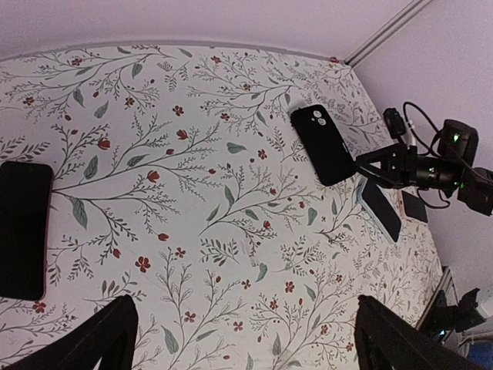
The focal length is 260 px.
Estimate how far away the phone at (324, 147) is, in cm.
48.5
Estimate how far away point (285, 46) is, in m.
0.57
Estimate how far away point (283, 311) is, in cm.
32.1
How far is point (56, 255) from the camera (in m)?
0.22
